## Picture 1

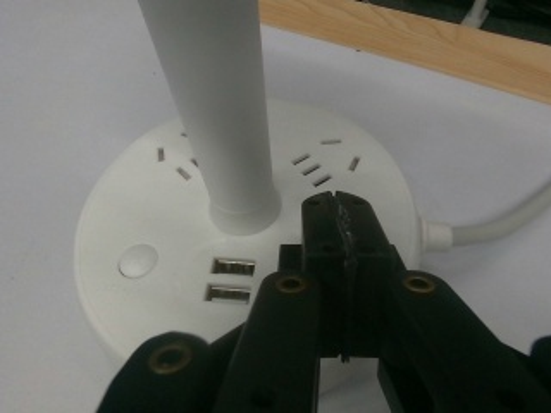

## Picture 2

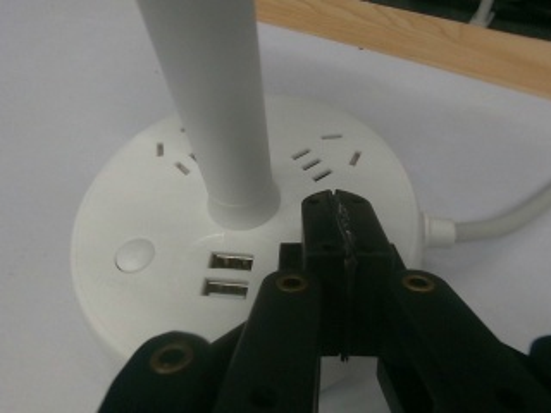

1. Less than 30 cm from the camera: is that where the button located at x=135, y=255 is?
yes
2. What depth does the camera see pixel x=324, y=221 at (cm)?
8.9
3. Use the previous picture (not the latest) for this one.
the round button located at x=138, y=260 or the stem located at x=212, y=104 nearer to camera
stem
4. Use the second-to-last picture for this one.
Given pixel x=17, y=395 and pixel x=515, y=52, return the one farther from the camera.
pixel x=515, y=52
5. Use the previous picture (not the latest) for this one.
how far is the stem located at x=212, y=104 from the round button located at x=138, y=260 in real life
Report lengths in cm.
6.0
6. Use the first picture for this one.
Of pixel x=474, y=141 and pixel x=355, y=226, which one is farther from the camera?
pixel x=474, y=141
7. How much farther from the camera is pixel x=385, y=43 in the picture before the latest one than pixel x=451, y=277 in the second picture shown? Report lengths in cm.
13.4
